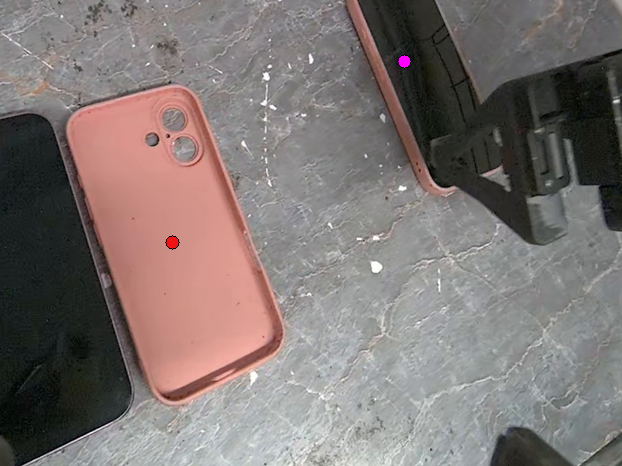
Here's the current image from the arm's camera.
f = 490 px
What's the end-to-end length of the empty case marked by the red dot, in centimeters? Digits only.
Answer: 15.5
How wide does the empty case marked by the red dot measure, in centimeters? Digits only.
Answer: 7.7
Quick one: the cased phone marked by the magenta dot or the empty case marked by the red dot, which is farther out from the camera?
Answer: cased phone
